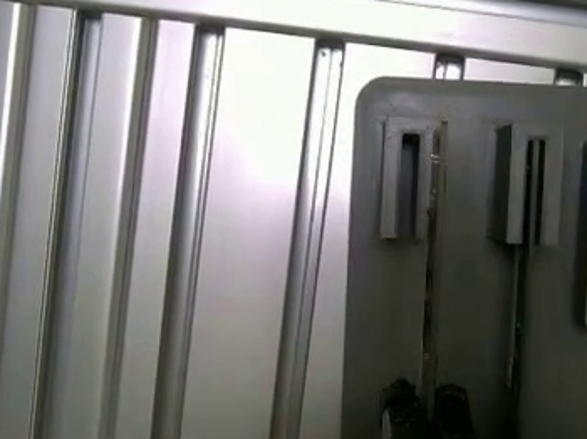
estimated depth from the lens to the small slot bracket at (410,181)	0.200 meters
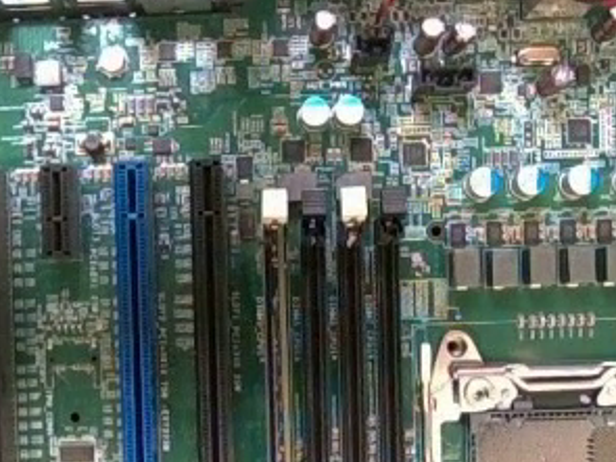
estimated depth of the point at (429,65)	0.230 meters
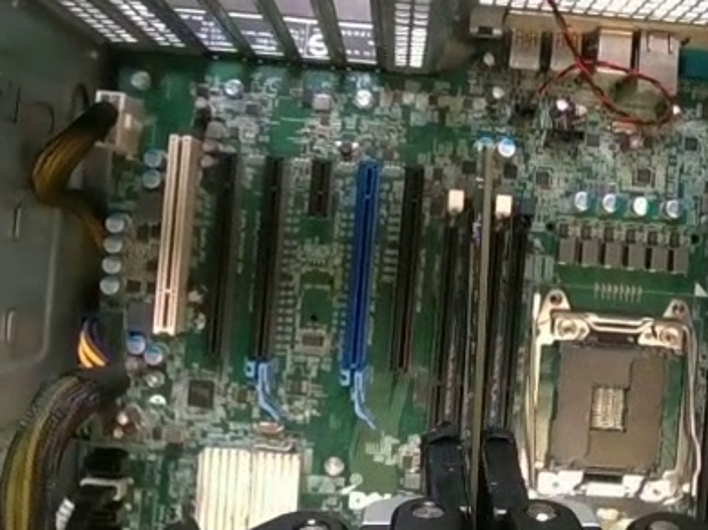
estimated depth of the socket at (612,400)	0.315 meters
